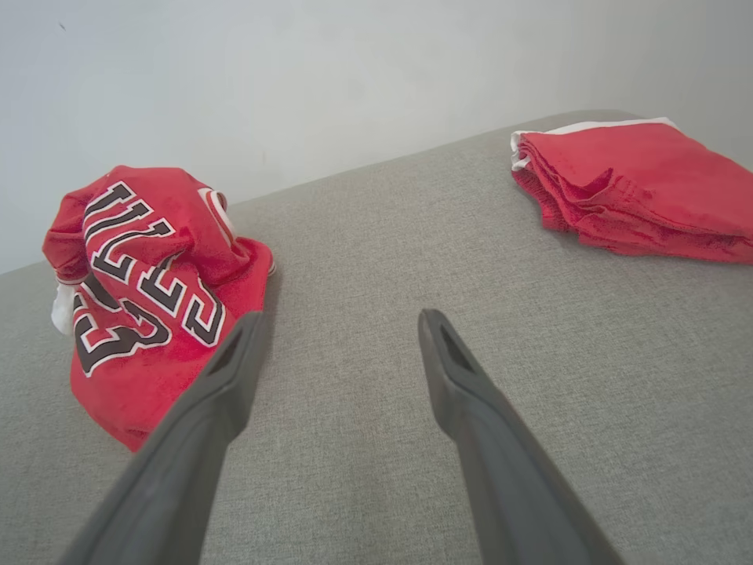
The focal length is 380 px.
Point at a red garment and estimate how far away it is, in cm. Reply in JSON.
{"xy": [168, 275], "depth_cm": 22.8}
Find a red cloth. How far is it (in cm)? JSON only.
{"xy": [631, 187], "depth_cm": 22.0}
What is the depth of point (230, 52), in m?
0.513
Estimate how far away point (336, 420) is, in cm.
22.4
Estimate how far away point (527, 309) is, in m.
0.241
